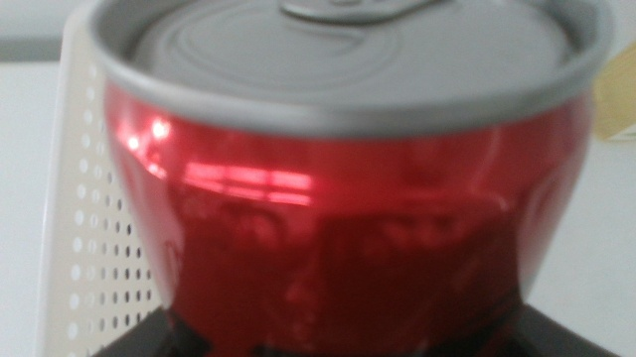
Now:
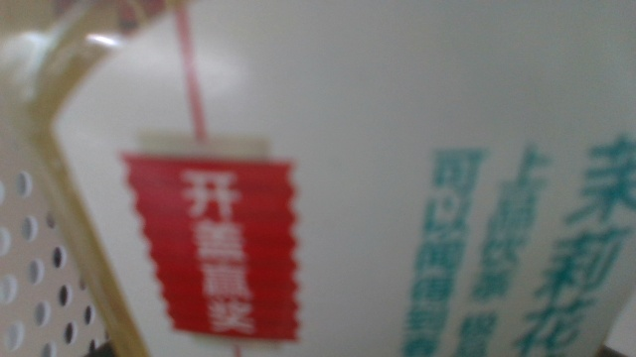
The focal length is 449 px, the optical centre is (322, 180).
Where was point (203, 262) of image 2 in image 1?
moved
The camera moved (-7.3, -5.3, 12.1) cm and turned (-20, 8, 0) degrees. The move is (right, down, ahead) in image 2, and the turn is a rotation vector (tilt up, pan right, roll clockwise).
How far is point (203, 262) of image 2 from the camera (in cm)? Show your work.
In image 1: it moved, so can't triangulate
Estimated depth ≈ 6.7 cm
